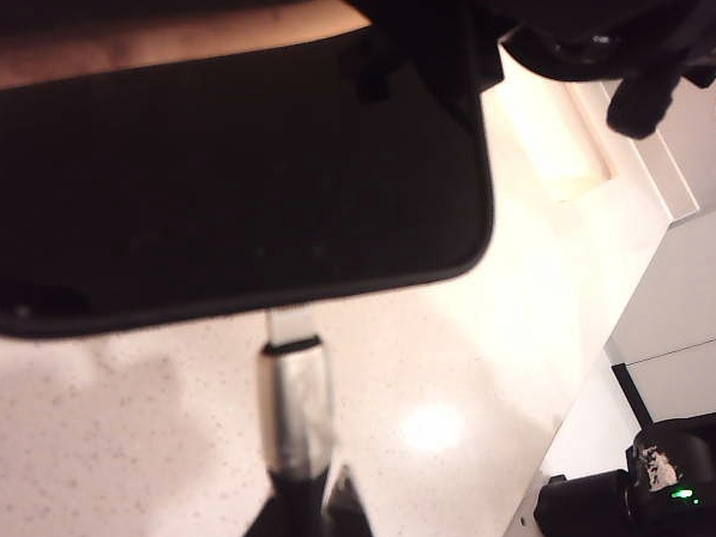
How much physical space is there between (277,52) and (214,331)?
5.06 inches

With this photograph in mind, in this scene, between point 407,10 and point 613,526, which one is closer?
point 407,10

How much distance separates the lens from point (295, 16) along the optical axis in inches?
3.07

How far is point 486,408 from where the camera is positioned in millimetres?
296

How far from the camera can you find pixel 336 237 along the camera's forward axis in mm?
74

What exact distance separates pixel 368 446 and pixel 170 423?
86 mm

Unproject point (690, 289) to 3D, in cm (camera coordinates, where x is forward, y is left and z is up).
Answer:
(201.0, -123.6, -7.8)

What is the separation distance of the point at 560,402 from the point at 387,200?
1.100ft

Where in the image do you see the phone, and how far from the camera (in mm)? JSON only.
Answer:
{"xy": [215, 169], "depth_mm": 67}

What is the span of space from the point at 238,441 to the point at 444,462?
11.3 centimetres

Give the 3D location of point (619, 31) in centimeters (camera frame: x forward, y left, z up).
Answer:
(12.1, -5.9, 5.3)

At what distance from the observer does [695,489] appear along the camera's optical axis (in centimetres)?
31.8

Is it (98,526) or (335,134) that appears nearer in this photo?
(335,134)

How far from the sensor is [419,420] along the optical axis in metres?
0.250

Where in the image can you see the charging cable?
(294, 405)

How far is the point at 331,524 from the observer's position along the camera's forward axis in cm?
7.9

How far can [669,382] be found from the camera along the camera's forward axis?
2165mm

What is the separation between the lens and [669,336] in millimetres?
2107

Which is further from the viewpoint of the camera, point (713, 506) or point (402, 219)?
point (713, 506)
